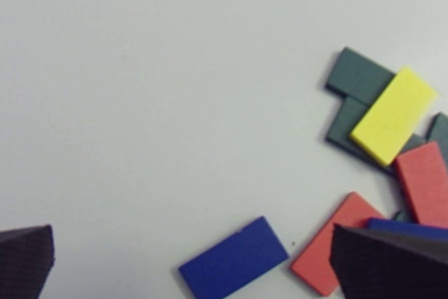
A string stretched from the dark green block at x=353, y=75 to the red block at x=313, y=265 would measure 84 mm.
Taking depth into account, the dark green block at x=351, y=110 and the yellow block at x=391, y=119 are 18 mm apart.
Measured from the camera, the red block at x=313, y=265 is 176 mm away.
